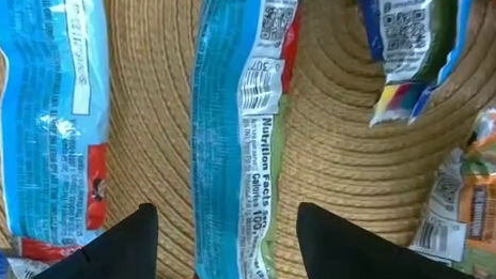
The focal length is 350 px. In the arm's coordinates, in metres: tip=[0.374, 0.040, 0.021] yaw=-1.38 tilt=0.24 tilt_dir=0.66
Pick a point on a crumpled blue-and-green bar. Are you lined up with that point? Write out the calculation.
Crumpled blue-and-green bar: pixel (413, 36)
Spot straight below the gripper: (235, 217)
Error right in the image ≈ 0.046 m
Error up in the image ≈ 0.053 m
Image right, in the arm's axes = (cos(yaw), sin(yaw)) = (cos(-1.38), sin(-1.38)) = (0.190, -0.982)
Image up, in the arm's axes = (-sin(yaw), cos(yaw)) = (0.982, 0.190)
Move = error right · image right + error up · image up = 0.046 · (0.190, -0.982) + 0.053 · (0.982, 0.190) = (0.061, -0.035) m
Goal = tip + move = (0.374, 0.040) + (0.061, -0.035) = (0.435, 0.005) m
Distance to move = √(0.061² + (-0.035)²) = 0.070 m
Lined up (within 0.02 m)? 0.070 ≥ 0.02, so no
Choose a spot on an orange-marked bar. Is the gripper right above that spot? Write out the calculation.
Orange-marked bar: pixel (493, 207)
Spot straight below the gripper: (235, 217)
Error right in the image ≈ 0.079 m
Error up in the image ≈ 0.005 m
Image right, in the arm's axes = (cos(yaw), sin(yaw)) = (cos(-1.38), sin(-1.38)) = (0.190, -0.982)
Image up, in the arm's axes = (-sin(yaw), cos(yaw)) = (0.982, 0.190)
Move = error right · image right + error up · image up = 0.079 · (0.190, -0.982) + 0.005 · (0.982, 0.190) = (0.020, -0.077) m
Goal = tip + move = (0.374, 0.040) + (0.020, -0.077) = (0.394, -0.037) m
Distance to move = √(0.020² + (-0.077)²) = 0.080 m
Lined up (within 0.02 m)? 0.080 ≥ 0.02, so no
